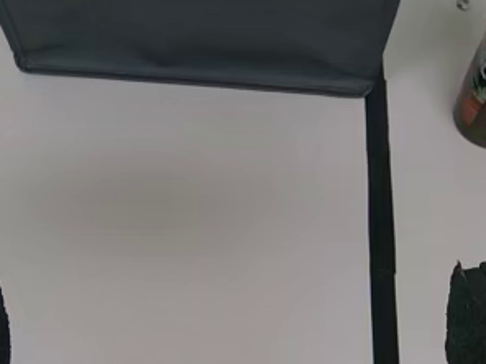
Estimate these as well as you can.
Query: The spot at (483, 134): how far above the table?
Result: 0.7 inches
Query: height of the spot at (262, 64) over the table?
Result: 1.0 inches
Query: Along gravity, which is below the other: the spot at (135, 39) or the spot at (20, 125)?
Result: The spot at (20, 125)
